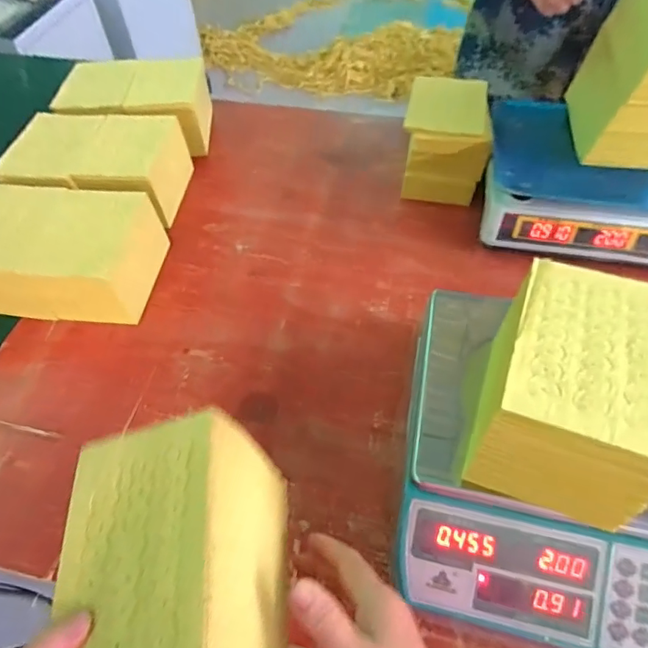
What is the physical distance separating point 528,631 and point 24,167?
0.85 m

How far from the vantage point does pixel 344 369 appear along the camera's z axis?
0.58 metres

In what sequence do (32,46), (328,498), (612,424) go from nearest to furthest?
1. (612,424)
2. (328,498)
3. (32,46)

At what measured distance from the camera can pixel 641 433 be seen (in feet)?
0.99

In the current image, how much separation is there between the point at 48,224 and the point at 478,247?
61.8cm

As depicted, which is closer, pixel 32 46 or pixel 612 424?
pixel 612 424

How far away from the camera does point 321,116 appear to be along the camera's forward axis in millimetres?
878

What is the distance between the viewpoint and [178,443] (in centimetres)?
31.8

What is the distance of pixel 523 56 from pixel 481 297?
26.39 inches

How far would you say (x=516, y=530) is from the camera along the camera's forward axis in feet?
1.29

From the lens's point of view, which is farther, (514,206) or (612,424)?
(514,206)

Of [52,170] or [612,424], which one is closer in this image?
[612,424]

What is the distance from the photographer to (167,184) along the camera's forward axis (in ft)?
2.55

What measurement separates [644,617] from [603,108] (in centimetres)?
59.0

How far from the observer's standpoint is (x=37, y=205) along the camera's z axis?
2.022ft

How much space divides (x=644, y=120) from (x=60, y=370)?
2.637 ft

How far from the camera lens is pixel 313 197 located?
80.8 centimetres

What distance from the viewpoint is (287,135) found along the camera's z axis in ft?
2.85

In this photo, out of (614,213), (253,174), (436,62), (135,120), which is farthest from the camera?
(436,62)

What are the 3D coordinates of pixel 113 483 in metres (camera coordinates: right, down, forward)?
(-0.152, 0.115, 0.322)

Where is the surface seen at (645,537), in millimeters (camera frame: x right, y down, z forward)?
(263, 175, 375)

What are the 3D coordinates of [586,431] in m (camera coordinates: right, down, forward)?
(0.173, 0.072, 0.305)

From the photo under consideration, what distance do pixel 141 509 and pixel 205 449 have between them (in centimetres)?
5.9
